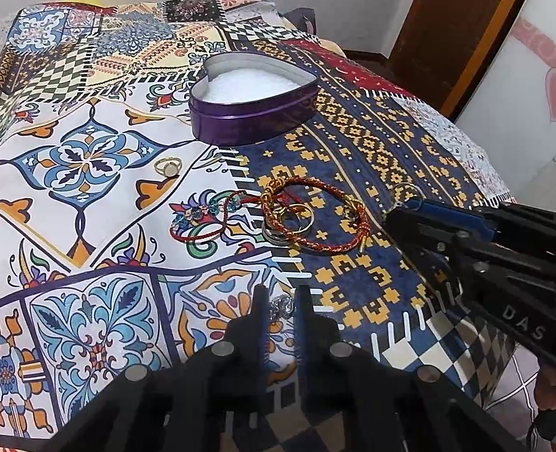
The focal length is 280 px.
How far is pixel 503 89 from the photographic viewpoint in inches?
29.09

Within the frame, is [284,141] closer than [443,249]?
No

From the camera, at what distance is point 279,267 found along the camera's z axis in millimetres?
141

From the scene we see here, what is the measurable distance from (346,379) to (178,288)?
0.278ft

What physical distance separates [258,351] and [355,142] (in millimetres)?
173

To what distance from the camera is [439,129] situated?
26.2 centimetres

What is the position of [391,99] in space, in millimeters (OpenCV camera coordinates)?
(120, -135, 264)

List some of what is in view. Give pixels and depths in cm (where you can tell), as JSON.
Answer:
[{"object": "purple heart-shaped tin", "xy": [253, 104], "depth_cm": 17.4}, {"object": "wooden door", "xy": [458, 9], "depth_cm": 111.4}, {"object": "patterned bedspread", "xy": [98, 249], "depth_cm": 11.1}, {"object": "lone gold ring", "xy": [169, 167]}]

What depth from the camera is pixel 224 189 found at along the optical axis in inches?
6.68

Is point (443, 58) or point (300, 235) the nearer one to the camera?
point (300, 235)

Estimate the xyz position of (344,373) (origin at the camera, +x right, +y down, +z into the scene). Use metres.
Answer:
(0.018, 0.041, 0.070)

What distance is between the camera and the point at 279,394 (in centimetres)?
9.7

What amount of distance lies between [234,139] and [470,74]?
115.0cm

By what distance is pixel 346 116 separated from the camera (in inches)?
9.00

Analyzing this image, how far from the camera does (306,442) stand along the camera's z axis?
0.084 m

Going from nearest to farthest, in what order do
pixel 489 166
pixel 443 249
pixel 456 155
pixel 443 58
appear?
pixel 443 249
pixel 456 155
pixel 489 166
pixel 443 58

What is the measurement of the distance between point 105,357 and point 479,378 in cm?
17.7

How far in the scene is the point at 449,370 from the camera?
107 millimetres
